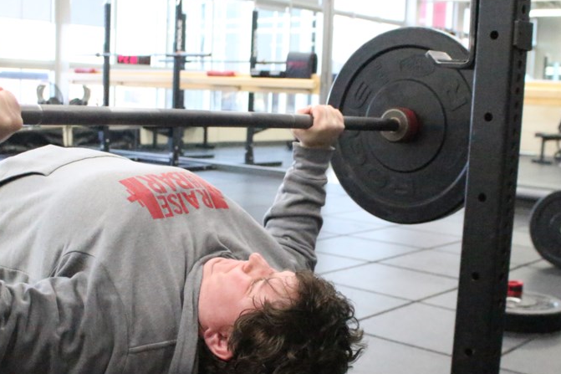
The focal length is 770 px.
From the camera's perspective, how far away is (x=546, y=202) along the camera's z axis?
150 inches

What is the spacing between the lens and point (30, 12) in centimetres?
941

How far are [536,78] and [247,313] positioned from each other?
9.48 m

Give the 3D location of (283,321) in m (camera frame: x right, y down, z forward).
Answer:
(0.01, 0.21, 1.17)

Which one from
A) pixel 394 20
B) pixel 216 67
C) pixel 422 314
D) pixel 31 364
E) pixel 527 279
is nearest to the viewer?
pixel 31 364

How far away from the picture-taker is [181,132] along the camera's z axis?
8.26 metres

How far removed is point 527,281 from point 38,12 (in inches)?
303

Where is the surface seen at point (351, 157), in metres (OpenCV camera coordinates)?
(0.18, -0.07, 1.93)

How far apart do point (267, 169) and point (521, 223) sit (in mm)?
2496

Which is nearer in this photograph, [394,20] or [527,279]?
[527,279]

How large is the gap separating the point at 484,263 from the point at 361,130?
564mm

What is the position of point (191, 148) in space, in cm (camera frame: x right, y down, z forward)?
(-112, -48, 960)

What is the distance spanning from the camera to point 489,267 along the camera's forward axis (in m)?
1.22

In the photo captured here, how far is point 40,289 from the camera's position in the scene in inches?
43.9

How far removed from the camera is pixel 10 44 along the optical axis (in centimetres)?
911

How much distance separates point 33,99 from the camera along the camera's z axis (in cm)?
913

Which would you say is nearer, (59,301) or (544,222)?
(59,301)

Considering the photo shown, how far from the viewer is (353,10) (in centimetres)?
1061

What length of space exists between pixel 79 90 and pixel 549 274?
24.3 feet

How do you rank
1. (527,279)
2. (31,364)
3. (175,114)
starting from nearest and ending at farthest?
(31,364), (175,114), (527,279)

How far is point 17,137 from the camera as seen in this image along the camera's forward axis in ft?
25.4

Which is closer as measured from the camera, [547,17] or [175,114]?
[175,114]

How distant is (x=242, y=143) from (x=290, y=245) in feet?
30.5
